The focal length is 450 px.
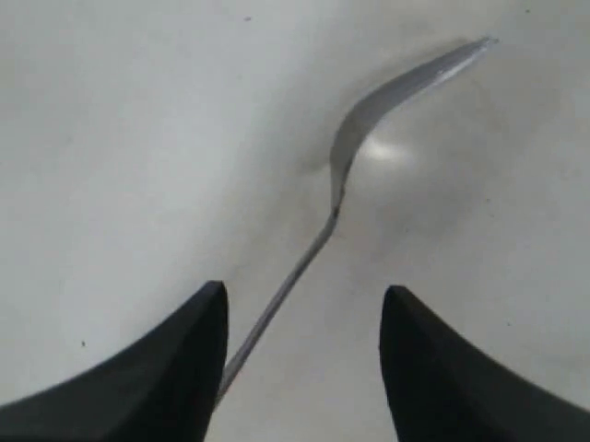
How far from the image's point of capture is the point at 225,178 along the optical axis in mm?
165

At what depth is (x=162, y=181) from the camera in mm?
167

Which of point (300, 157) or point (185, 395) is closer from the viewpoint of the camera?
point (185, 395)

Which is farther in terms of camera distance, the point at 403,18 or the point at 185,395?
the point at 403,18

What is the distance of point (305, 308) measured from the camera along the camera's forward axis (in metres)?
0.178

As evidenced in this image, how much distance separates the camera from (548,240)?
6.40 inches

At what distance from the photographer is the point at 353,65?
151 millimetres

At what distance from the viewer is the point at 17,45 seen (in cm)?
15.7

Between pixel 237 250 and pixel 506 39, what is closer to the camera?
pixel 506 39

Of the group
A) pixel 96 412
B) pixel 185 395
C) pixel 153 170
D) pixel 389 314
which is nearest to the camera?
pixel 96 412

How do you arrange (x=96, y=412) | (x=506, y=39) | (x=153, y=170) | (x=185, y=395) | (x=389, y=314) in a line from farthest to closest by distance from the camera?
1. (x=153, y=170)
2. (x=506, y=39)
3. (x=389, y=314)
4. (x=185, y=395)
5. (x=96, y=412)

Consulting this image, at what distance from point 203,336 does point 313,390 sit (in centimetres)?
11.2

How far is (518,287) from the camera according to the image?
168 mm

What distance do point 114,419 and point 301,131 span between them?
11.7 cm

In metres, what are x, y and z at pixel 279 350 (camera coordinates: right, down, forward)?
(-0.006, 0.060, 0.184)

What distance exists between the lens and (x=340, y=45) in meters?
0.150

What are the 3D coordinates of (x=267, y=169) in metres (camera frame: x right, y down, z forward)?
(-0.009, -0.012, 0.163)

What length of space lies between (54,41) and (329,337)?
146 millimetres

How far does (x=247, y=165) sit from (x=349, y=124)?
39mm

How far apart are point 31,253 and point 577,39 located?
208 millimetres

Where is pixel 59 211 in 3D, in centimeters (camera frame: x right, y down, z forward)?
(-8.9, 0.3, 17.4)

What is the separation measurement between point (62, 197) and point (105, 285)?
38mm

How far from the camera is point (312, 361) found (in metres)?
0.184
